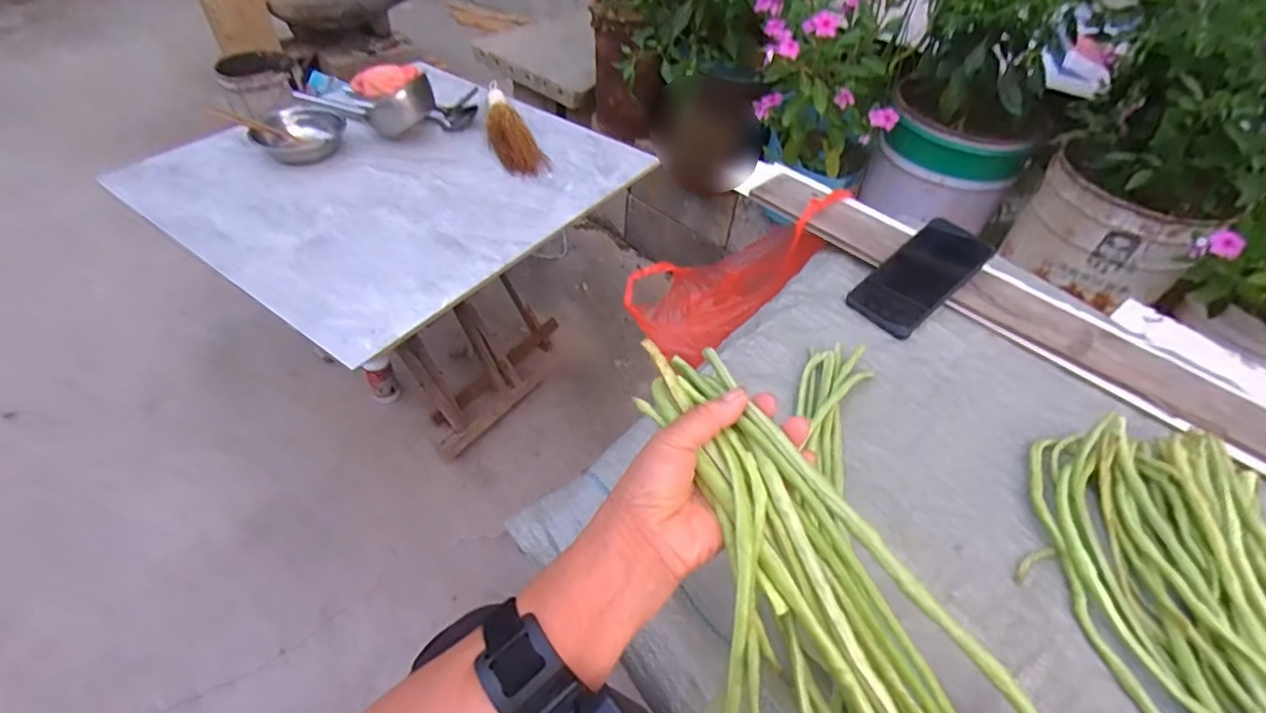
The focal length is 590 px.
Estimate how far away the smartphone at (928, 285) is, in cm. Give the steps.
Opposite edges: (870, 321), (968, 232)
True size parallel to the image plane ≈ 15.0 cm
Size in the image = √((968 - 870)² + (321 - 232)²) = 132 px
Distance = focal length × true size / size in the image = 590 × 15.0 / 132 = 67.0 cm
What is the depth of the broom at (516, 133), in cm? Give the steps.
Opposite edges: (489, 82), (547, 171)
True size parallel to the image plane ≈ 23.7 cm
Size in the image = √((547 - 489)² + (171 - 82)²) = 106 px
Distance = focal length × true size / size in the image = 590 × 23.7 / 106 = 131.9 cm
